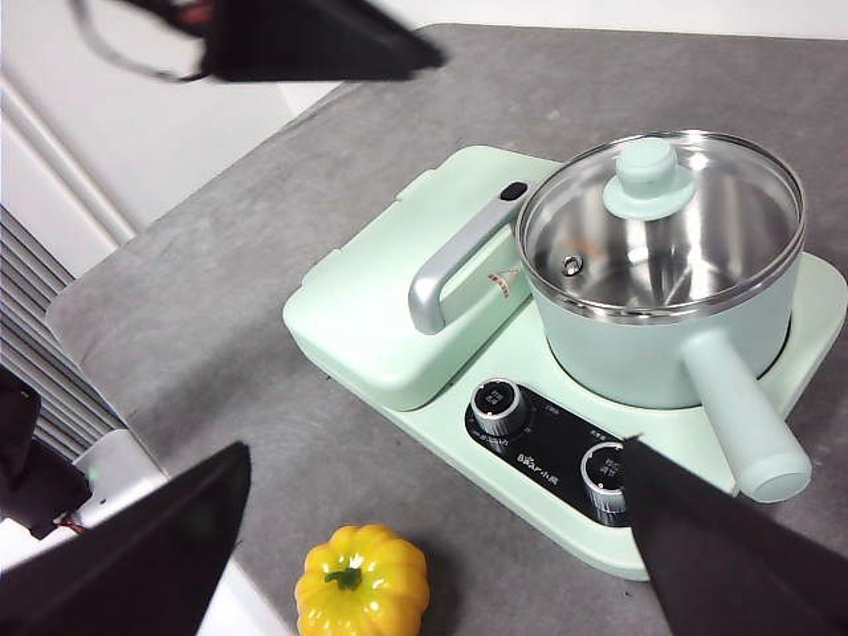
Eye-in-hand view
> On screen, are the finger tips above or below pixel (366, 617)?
above
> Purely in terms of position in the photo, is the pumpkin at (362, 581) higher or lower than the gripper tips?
lower
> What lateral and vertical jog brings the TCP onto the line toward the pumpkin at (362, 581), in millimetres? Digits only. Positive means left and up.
+44, -205
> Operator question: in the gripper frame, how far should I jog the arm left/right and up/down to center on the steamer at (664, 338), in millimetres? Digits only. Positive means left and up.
-120, -53
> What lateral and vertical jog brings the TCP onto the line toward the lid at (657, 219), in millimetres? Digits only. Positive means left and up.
-124, +1
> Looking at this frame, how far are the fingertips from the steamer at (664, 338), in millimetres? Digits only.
226
